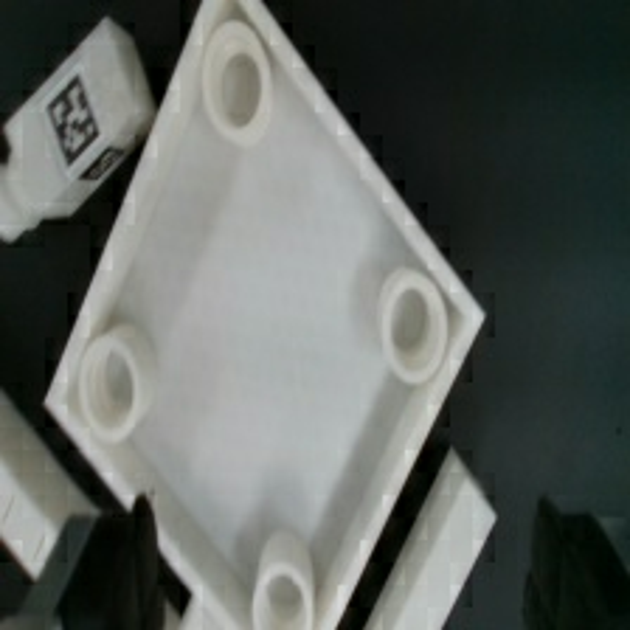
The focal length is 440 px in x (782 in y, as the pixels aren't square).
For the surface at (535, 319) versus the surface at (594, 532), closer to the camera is the surface at (594, 532).
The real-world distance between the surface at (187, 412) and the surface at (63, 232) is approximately nine centimetres.
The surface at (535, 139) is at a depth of twenty-five centimetres.
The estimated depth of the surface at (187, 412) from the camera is twenty-six centimetres.
